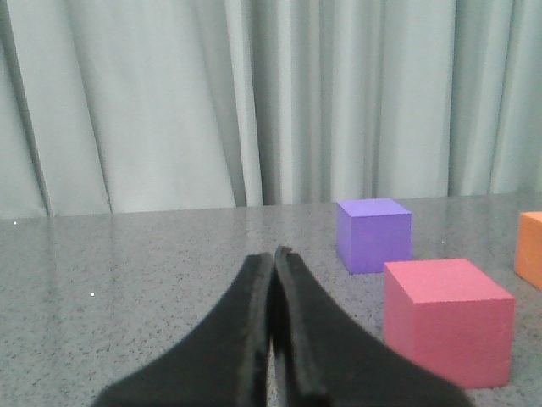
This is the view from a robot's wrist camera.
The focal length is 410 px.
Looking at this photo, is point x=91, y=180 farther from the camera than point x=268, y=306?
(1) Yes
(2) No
(1)

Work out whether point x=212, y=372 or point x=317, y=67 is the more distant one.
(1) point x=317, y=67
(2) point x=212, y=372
(1)

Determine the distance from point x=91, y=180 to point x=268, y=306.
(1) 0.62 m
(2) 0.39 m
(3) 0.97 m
(1)

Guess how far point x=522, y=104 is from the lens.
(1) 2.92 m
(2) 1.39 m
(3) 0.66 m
(3)

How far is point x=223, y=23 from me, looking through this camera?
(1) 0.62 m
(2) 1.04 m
(1)

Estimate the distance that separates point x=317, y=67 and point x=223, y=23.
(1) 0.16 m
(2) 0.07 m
(1)

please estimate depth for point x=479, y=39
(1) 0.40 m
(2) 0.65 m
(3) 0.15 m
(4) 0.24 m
(2)

